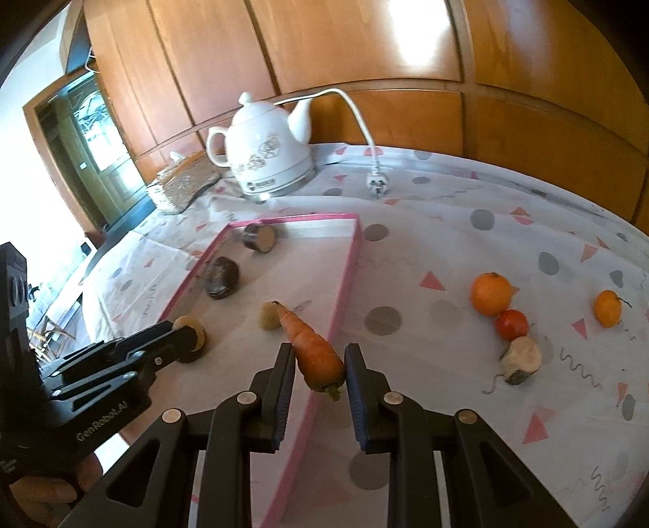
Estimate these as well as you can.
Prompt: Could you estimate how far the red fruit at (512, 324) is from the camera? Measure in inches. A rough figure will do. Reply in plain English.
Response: Somewhere near 6 inches.

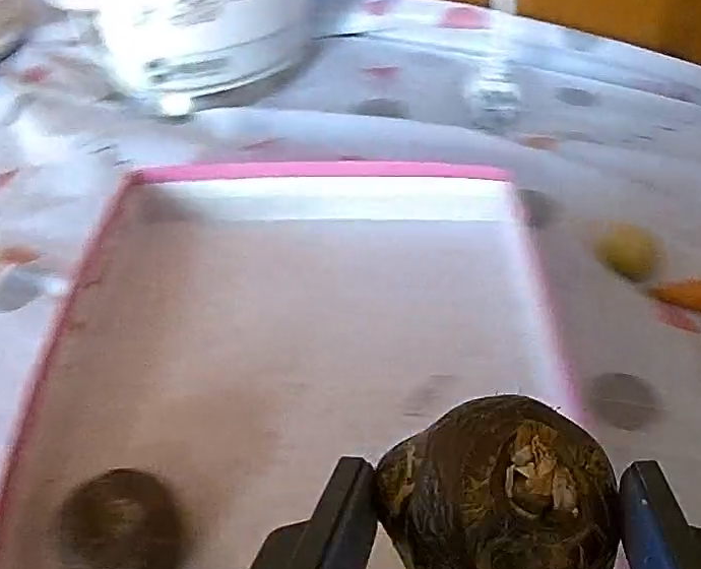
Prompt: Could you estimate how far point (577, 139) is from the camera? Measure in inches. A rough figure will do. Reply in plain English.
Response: Somewhere near 14 inches.

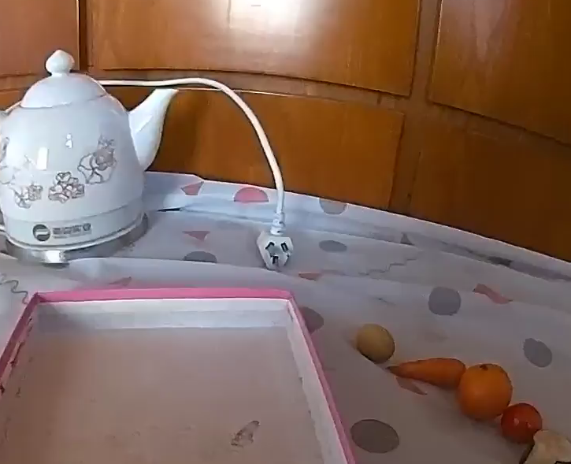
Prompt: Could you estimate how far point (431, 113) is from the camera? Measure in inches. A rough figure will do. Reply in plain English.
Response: Somewhere near 21 inches.

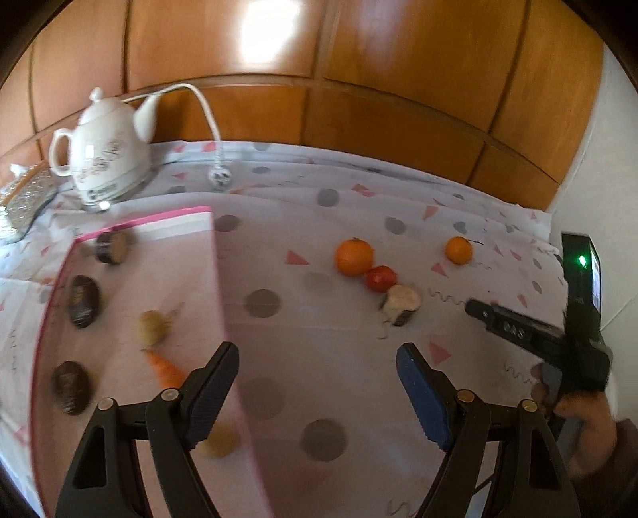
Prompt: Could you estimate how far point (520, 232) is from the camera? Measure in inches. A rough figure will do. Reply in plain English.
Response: Somewhere near 15 inches.

